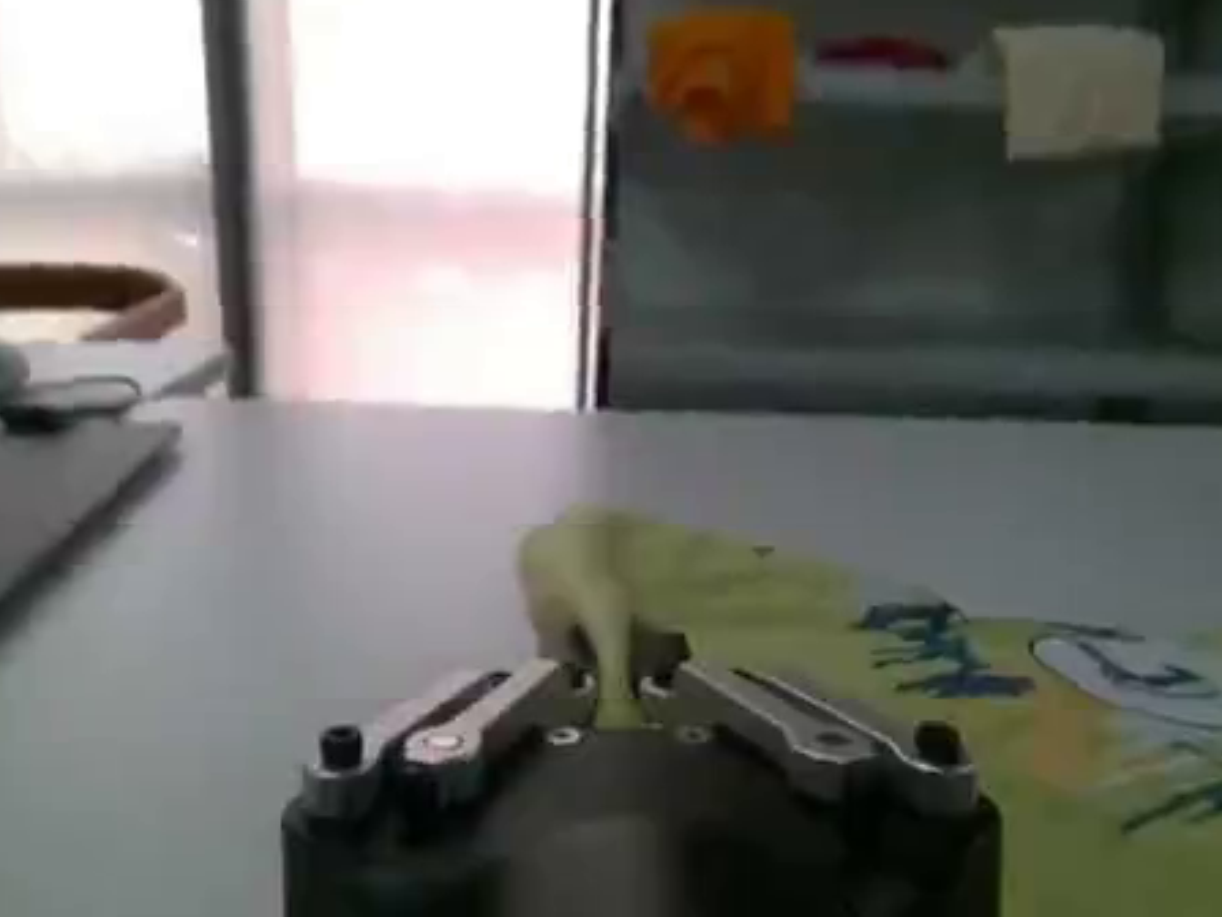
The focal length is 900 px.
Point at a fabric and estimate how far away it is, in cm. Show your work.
Location: (1084, 75)
Edges: (1005, 94), (1163, 85)
Apparent span = √((1163 - 1005)² + (94 - 85)²) = 158 px
True span ≈ 19.8 cm
Depth = focal length · true span / apparent span = 900 · 19.8 / 158 = 112.8 cm
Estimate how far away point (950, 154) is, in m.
1.49
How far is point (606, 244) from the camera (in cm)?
106.0
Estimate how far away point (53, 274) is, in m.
1.72
